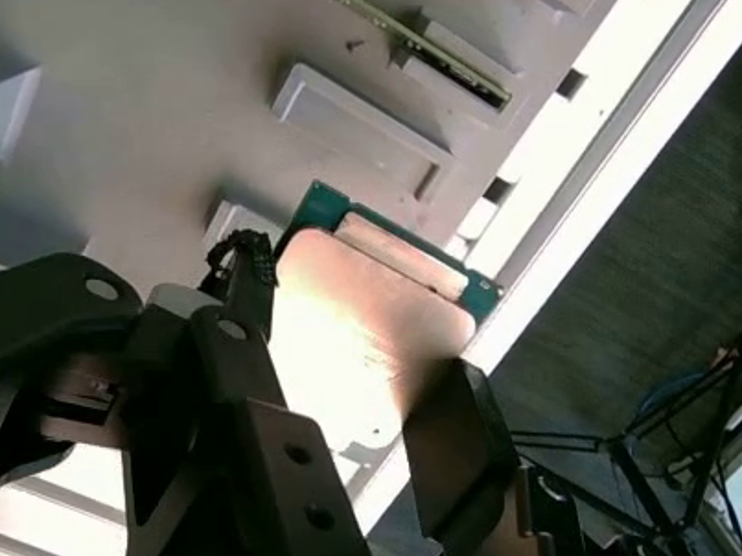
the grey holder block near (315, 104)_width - 17 millimetres
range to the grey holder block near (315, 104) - 219 millimetres
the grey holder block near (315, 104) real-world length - 57 millimetres
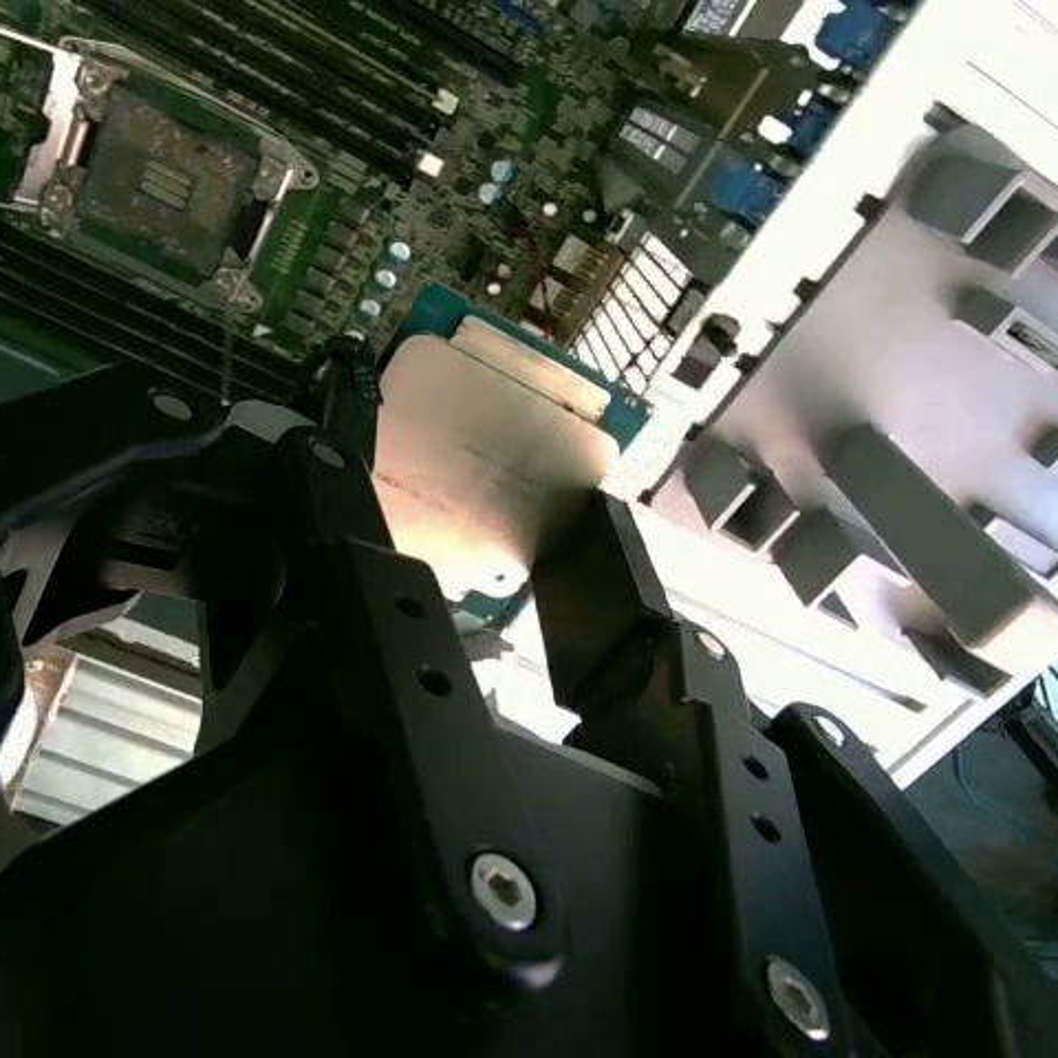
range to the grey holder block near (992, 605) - 298 millimetres
